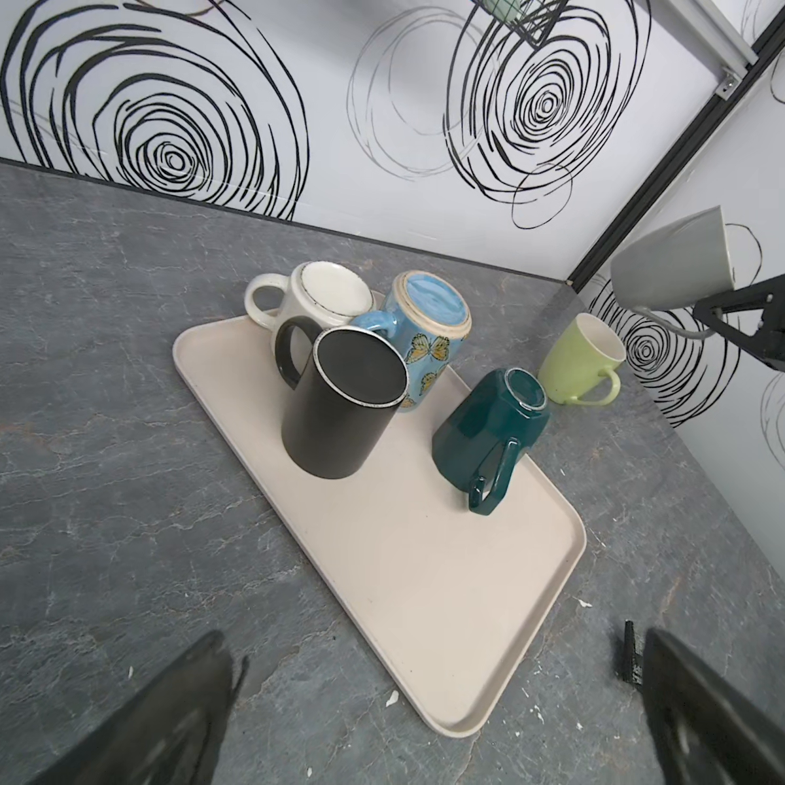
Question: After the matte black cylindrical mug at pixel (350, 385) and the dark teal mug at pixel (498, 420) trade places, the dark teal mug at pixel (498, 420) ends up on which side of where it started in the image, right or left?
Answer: left

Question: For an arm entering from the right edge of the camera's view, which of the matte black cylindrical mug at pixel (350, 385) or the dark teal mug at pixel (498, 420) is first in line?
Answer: the dark teal mug

